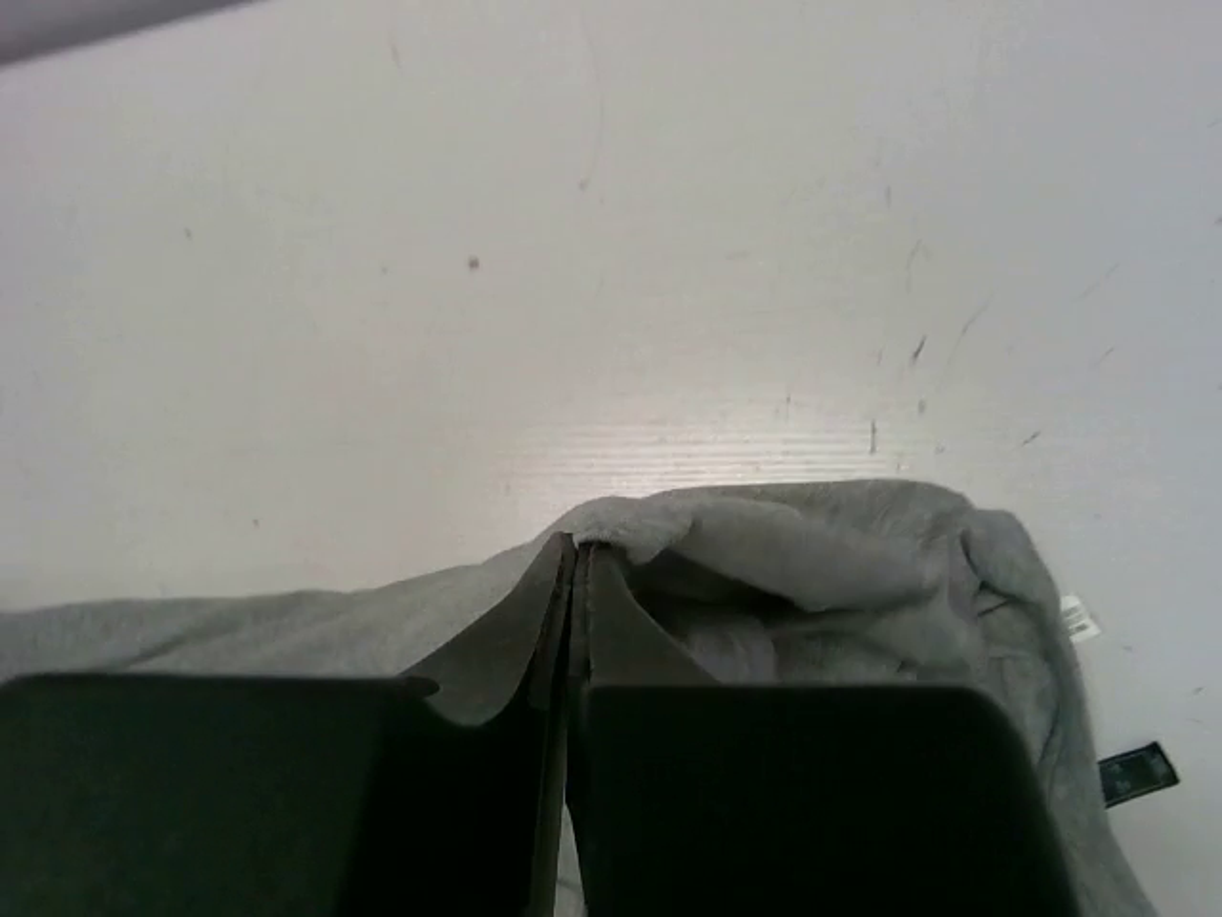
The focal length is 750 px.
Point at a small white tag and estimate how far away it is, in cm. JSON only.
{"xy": [1075, 616], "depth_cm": 29.7}
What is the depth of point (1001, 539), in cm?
30.4
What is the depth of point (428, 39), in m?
0.449
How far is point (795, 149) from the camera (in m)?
0.370
